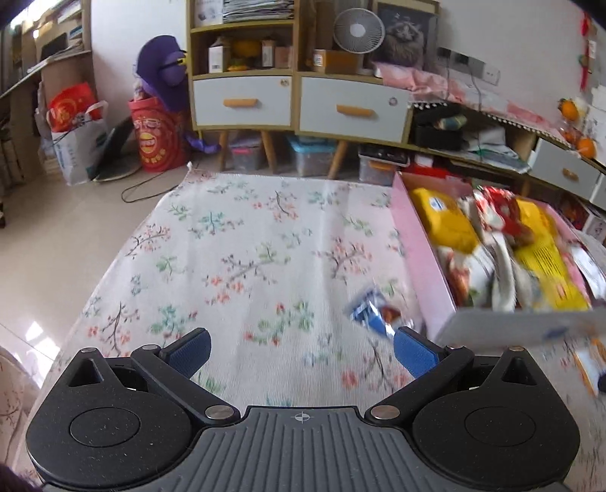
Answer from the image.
[INFO] camera range to the yellow bag at pixel (447, 220): 8.8 in.
[INFO] the shallow cardboard box at pixel (420, 242) camera distance: 8.4 in.
[INFO] 3D dist the shallow cardboard box at pixel (420, 242) to the yellow bag at pixel (447, 220): 1.6 in.
[INFO] depth to point (319, 273): 9.3 in.
[INFO] depth order point (85, 243) vs point (390, 257) - farther: Point (85, 243).
